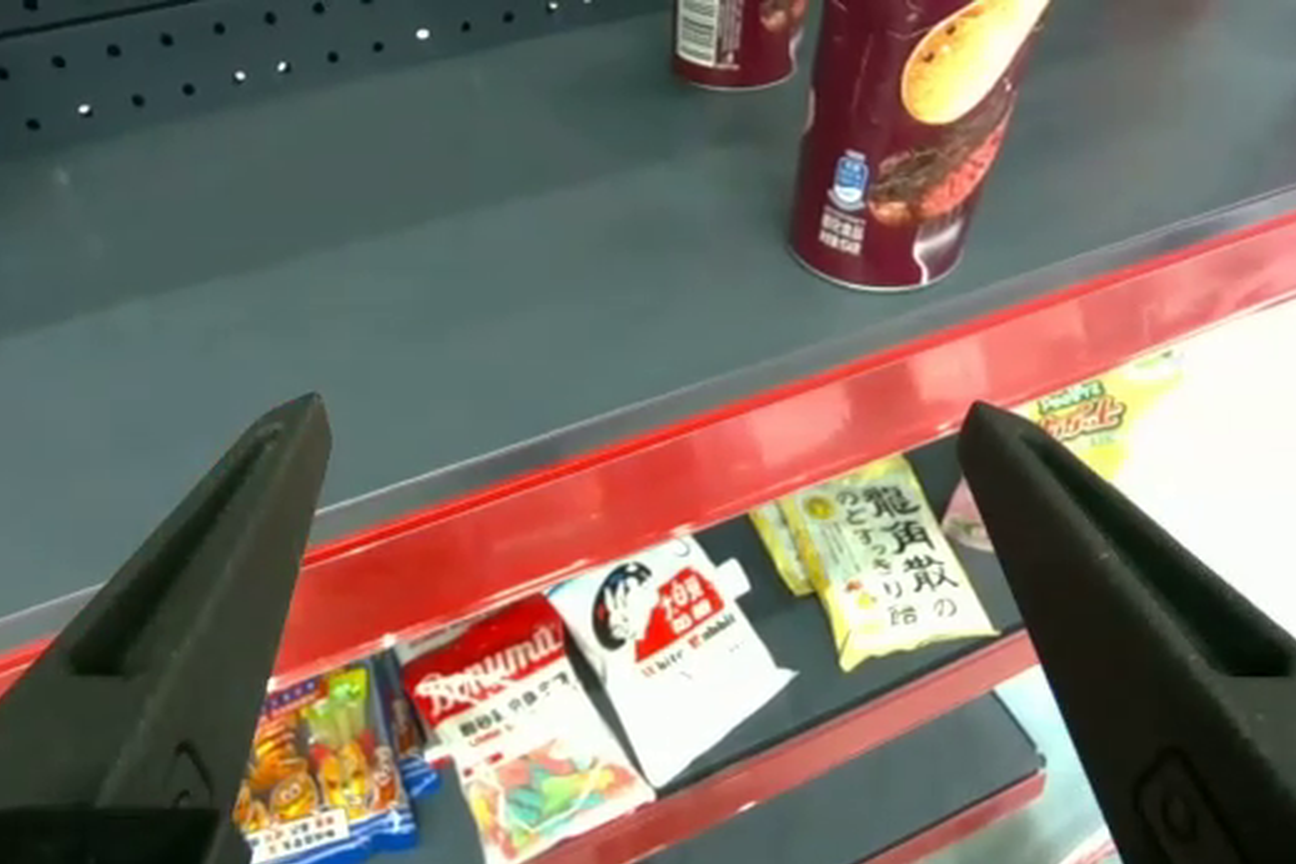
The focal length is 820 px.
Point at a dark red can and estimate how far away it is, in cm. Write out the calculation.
Location: (905, 151)
Endpoints: (810, 121), (997, 152)
Span in the image = √((997 - 810)² + (152 - 121)²) = 190 px
Physical span ≈ 6.0 cm
Distance = focal length · physical span / span in the image = 820 · 6.0 / 190 = 25.9 cm
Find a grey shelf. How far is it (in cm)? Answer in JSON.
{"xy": [415, 325], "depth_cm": 30.3}
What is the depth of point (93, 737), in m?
0.073
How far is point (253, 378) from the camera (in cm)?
29.0
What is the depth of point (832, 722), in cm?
62.6
